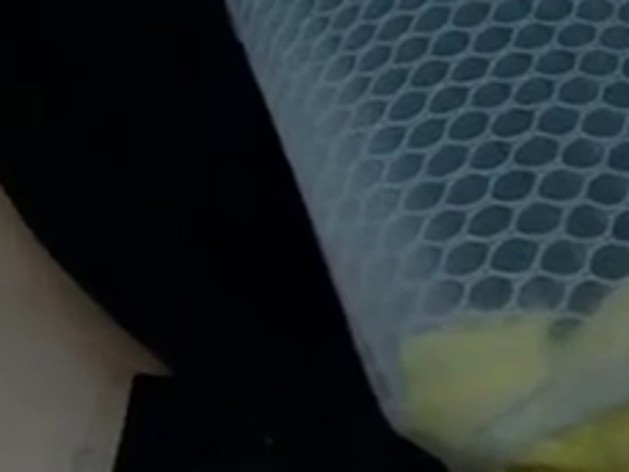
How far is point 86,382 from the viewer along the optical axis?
0.183 metres

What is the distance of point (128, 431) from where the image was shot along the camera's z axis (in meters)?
0.177

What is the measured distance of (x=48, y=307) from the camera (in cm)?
18.7

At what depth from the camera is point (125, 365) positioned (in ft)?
0.606

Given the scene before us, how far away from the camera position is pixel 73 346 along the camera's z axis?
18.5cm

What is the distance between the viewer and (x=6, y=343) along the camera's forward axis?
183 millimetres

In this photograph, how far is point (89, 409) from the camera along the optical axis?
7.14 inches
